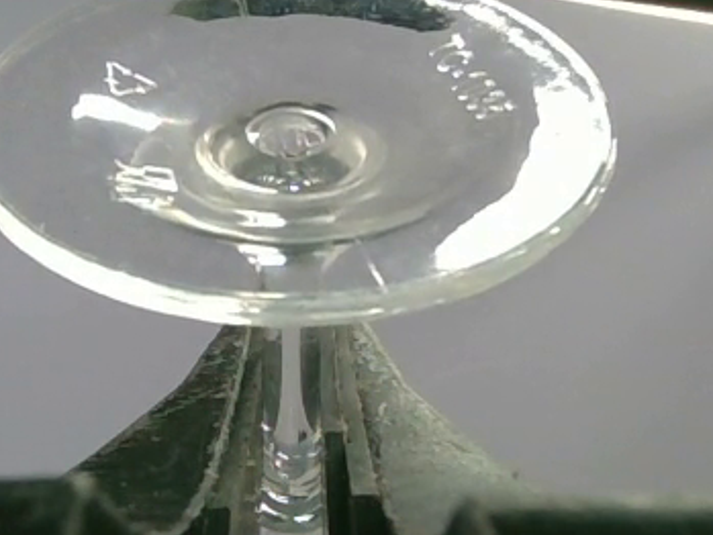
camera to point (348,433) distance pls
A) 5.5 centimetres
B) 3.3 centimetres
C) 9.4 centimetres

C

Tell me the distance from the viewpoint to point (538,472).
A) 46.0 centimetres
B) 79.1 centimetres
C) 136.0 centimetres

B

Please report the distance between the lens and point (526,462).
A) 159.1 centimetres
B) 79.1 centimetres

B

